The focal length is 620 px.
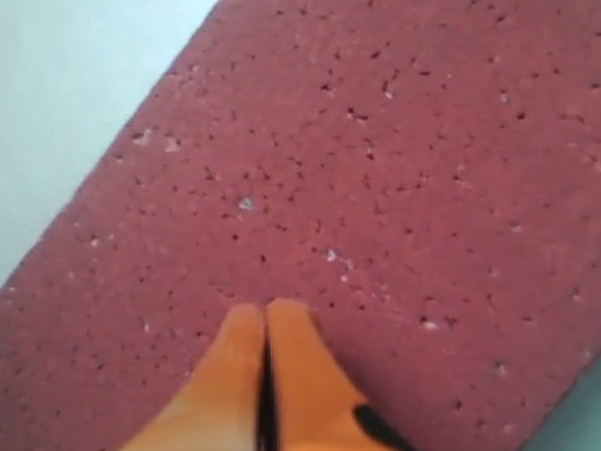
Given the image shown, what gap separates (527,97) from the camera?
0.422 feet

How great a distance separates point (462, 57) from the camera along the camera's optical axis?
0.131 meters

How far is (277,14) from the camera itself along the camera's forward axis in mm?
138

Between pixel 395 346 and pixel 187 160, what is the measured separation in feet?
0.205

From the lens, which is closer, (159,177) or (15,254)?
(159,177)

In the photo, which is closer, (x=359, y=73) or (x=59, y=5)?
(x=359, y=73)

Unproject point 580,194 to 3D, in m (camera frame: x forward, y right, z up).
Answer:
(0.127, 0.056, 0.006)

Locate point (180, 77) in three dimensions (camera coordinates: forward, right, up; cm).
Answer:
(14.3, -2.8, 3.5)

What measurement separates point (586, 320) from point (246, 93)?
0.279 ft

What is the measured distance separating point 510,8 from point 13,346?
0.462 ft

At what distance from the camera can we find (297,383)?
88mm

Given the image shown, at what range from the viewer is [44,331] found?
0.503 ft

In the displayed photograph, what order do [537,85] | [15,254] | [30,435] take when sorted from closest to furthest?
[537,85] → [30,435] → [15,254]

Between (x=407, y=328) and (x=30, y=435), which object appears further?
(x=30, y=435)

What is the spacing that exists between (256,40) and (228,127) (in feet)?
0.068

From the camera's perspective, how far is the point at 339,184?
13.6 centimetres

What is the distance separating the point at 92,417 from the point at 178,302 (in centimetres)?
3.6

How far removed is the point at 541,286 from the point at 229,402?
0.074m

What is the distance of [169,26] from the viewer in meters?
0.218

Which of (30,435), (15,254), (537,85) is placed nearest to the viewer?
(537,85)

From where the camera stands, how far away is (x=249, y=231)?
0.141m

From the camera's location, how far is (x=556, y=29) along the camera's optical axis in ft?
0.419

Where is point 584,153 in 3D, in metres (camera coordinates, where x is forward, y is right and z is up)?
(0.127, 0.057, 0.015)
